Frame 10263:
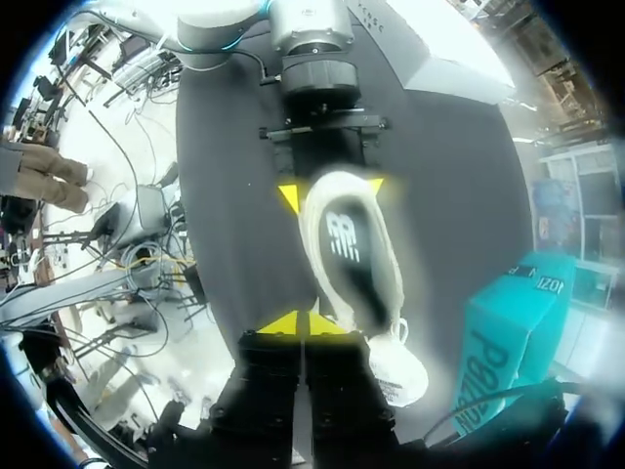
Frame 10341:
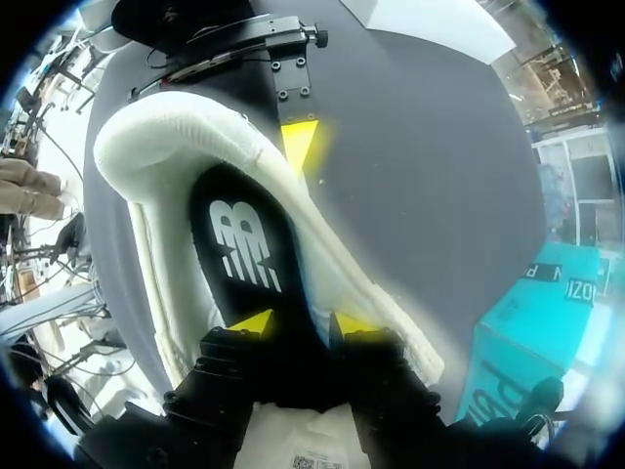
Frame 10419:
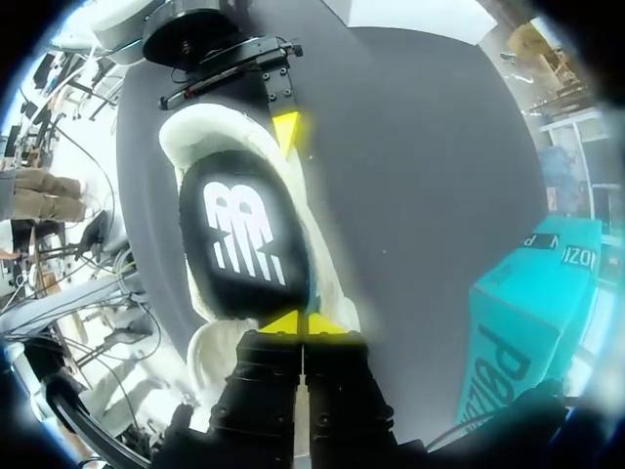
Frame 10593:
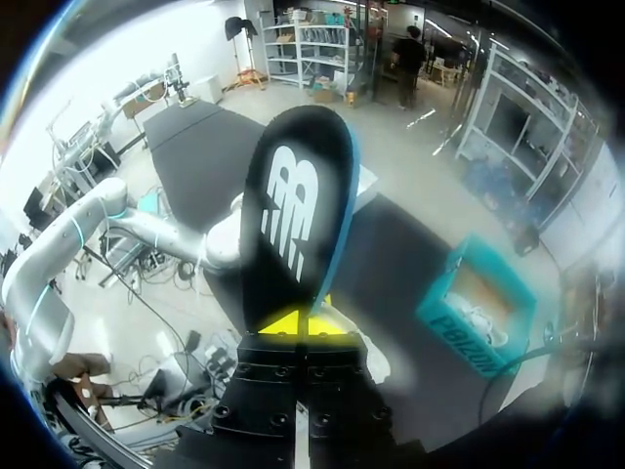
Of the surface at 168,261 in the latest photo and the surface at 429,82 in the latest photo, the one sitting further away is the surface at 429,82 in the latest photo.
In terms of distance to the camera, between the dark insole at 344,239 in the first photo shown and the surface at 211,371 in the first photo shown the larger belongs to the surface at 211,371 in the first photo shown.
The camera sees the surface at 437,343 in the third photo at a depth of 20.7 centimetres.
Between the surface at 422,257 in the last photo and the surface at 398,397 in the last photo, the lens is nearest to the surface at 398,397 in the last photo.
